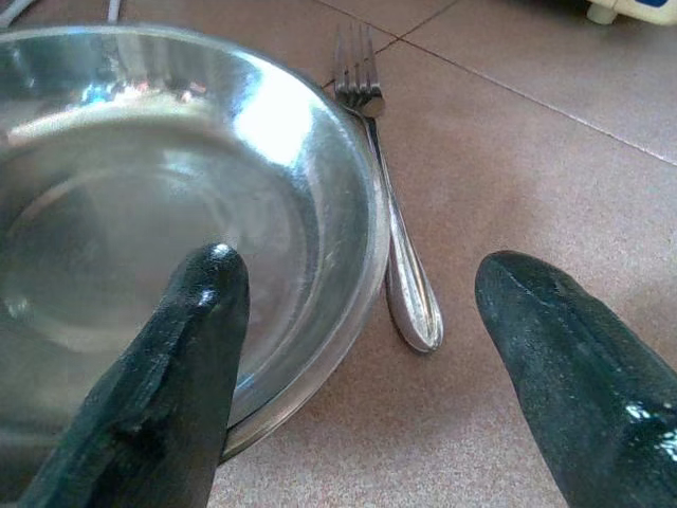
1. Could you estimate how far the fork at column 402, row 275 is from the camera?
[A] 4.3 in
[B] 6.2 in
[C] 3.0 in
[B] 6.2 in
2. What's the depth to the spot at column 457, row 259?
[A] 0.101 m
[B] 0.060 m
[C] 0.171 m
[C] 0.171 m
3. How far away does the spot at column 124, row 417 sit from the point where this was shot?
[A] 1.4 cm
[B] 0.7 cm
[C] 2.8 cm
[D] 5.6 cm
[D] 5.6 cm
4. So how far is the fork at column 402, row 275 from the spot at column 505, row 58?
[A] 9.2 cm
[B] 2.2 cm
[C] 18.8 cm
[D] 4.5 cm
[C] 18.8 cm
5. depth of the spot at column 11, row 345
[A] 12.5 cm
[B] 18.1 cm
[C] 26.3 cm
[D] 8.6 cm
[A] 12.5 cm
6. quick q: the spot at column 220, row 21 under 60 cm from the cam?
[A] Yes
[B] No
[A] Yes
